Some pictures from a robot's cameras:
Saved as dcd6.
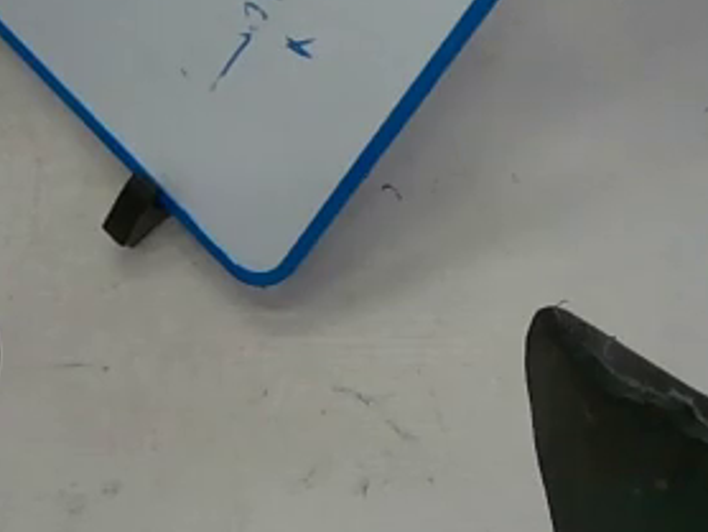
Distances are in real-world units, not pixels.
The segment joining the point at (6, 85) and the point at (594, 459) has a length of 39 centimeters.
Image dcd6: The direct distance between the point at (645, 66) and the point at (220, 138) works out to 19 centimeters.
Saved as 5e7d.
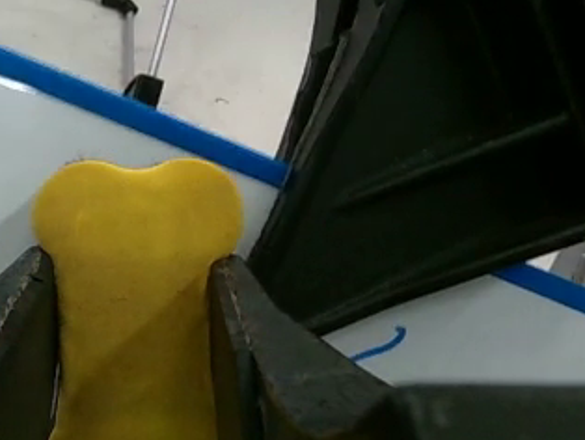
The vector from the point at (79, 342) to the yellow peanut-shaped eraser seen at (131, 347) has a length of 1 centimeter.
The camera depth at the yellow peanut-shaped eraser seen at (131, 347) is 14 centimeters.
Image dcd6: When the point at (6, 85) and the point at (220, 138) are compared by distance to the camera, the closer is the point at (220, 138).
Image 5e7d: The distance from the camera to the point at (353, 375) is 9 centimeters.
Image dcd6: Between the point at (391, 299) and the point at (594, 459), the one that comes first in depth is the point at (594, 459).
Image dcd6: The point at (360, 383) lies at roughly 41 centimeters from the camera.
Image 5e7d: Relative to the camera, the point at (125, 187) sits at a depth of 13 centimeters.
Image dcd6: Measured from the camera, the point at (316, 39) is 35 centimeters away.
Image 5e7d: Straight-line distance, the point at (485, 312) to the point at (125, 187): 9 centimeters.
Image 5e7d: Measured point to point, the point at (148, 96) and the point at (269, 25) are 21 centimeters apart.
